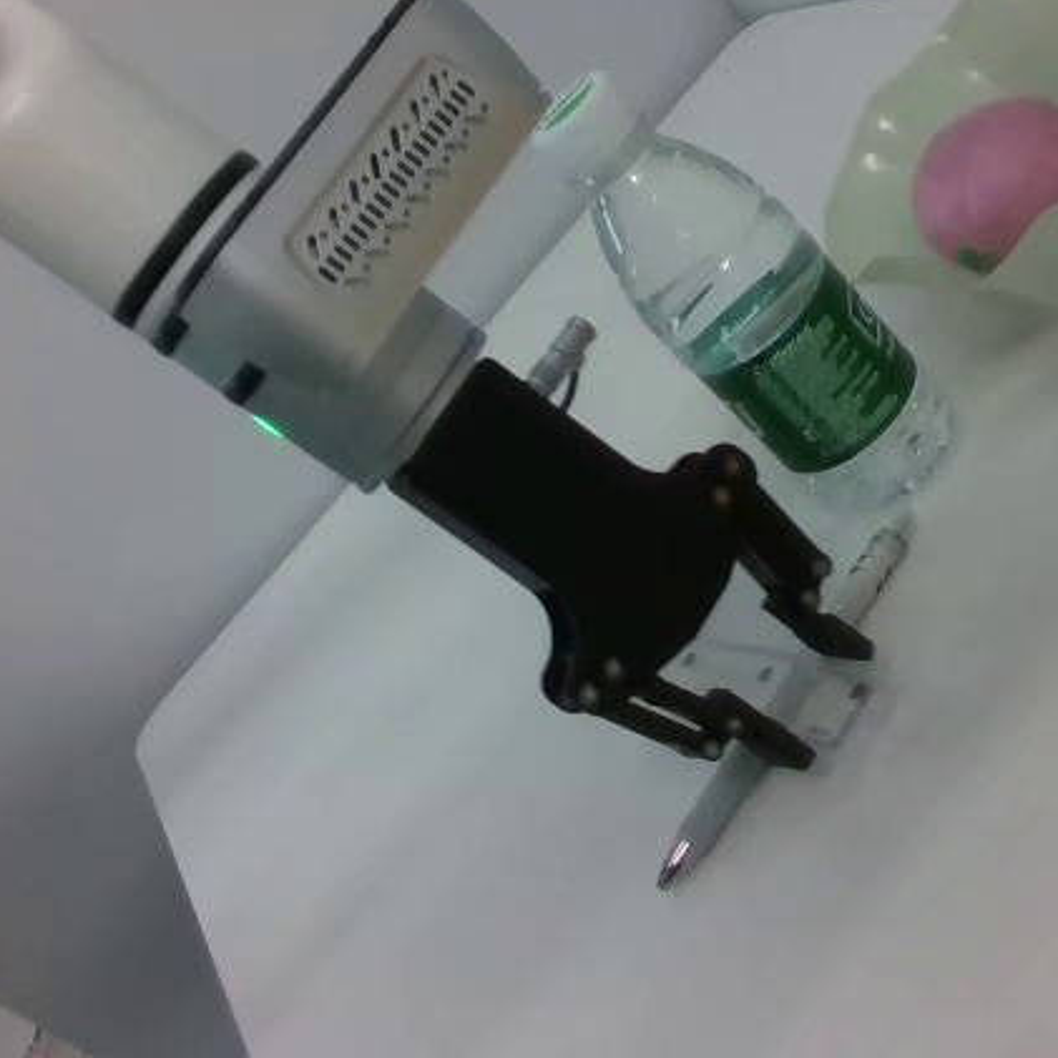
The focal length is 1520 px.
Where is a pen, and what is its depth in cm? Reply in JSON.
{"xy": [740, 770], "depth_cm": 48.6}
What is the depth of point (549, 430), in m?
0.405
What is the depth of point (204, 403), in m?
0.914
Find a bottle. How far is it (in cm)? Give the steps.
Position in the image: (717, 267)
Endpoints: (566, 93), (911, 492)
Span in the image = sqrt((911 - 566)^2 + (492 - 93)^2) = 527 px
Real span ≈ 18.2 cm
Depth = focal length * real span / span in the image = 1520 * 18.2 / 527 = 52.5 cm
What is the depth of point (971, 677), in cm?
45.2
